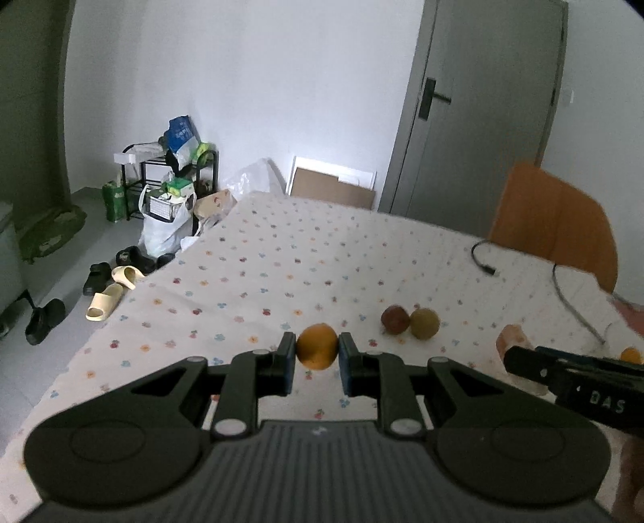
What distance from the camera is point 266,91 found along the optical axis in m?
1.46

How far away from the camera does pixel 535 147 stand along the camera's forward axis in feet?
4.35

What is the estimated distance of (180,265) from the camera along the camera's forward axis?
0.28 meters

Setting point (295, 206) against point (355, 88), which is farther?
point (355, 88)

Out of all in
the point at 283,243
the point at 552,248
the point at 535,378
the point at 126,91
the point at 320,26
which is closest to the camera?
the point at 535,378

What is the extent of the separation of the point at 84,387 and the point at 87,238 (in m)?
1.96

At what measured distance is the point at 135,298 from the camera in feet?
0.74

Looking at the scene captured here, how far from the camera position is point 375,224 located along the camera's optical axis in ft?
1.45

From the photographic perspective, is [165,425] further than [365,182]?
No

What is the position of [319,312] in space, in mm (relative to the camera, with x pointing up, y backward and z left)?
(-38, -258, 0)

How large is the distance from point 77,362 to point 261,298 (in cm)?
16.8

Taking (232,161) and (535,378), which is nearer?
(535,378)

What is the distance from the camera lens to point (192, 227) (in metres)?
1.56

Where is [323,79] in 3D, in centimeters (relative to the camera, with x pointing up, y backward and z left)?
(102.9, -139.1, -1.6)

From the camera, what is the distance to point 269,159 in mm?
1671

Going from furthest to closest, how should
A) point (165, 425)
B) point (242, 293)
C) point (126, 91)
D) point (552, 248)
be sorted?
1. point (126, 91)
2. point (552, 248)
3. point (242, 293)
4. point (165, 425)

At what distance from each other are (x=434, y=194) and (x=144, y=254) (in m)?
1.70

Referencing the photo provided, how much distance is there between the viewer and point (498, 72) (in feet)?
3.82

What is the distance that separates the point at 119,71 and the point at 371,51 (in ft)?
5.65

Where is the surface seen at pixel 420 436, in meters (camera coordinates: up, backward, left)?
(-0.037, -0.056, -0.022)

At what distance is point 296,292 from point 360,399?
121 millimetres

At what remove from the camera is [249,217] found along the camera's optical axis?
1.284ft

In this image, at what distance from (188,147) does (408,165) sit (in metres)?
1.25
